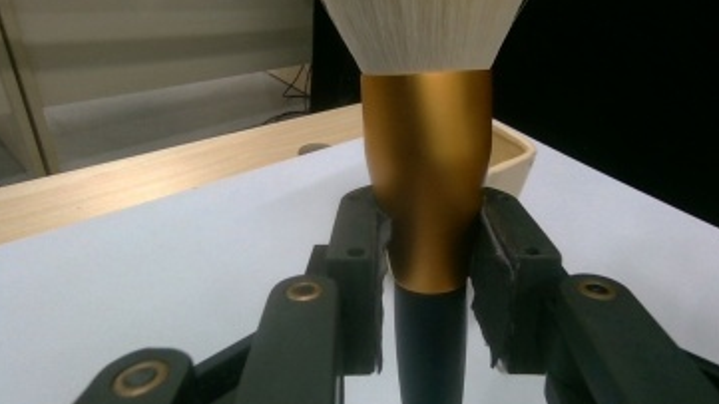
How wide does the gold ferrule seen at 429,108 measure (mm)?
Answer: 20 millimeters.
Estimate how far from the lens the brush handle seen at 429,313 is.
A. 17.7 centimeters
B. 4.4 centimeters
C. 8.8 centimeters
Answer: C. 8.8 centimeters
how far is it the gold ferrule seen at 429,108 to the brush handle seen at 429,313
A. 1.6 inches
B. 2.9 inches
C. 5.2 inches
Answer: A. 1.6 inches
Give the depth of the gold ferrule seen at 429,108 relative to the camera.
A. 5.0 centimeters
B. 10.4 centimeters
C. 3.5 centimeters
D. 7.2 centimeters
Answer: D. 7.2 centimeters
